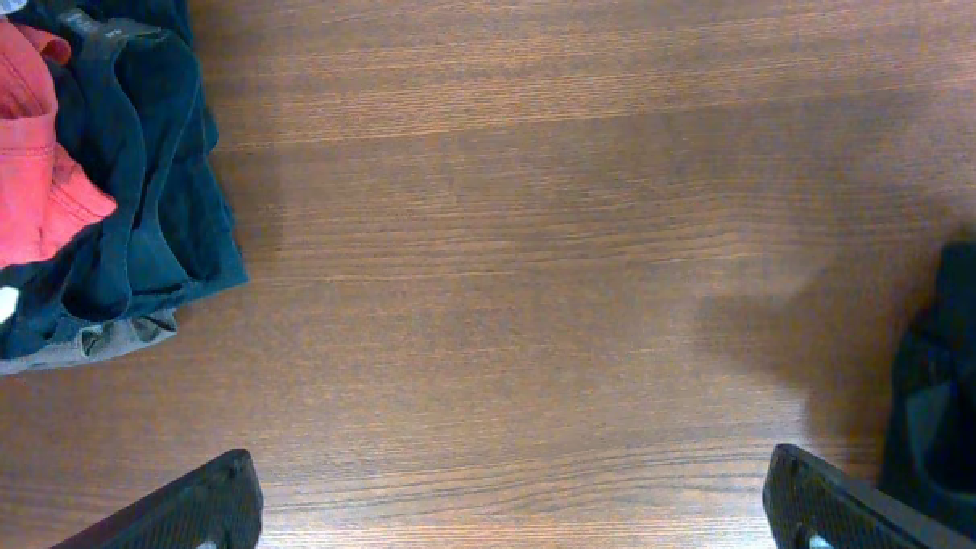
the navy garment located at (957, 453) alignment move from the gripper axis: 11 in to the right, then 6 in down
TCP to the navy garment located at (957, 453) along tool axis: 7 in
